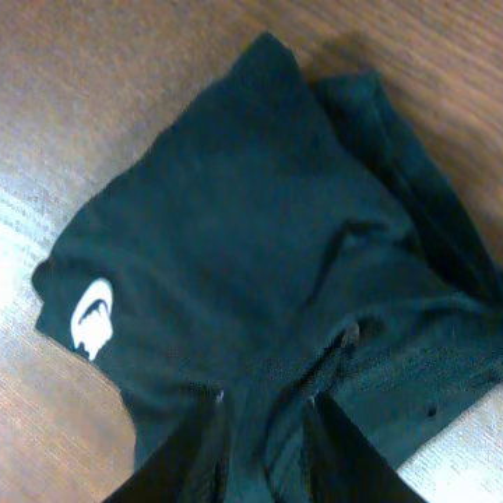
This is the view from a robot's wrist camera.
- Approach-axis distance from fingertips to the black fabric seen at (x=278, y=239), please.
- Estimated 8.1 centimeters.
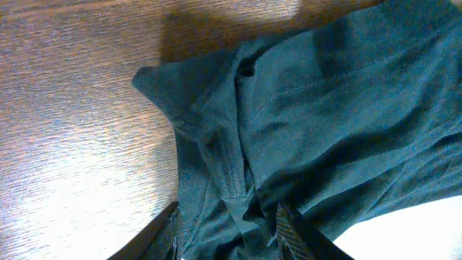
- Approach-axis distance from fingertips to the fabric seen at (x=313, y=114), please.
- Estimated 5.8 centimeters.
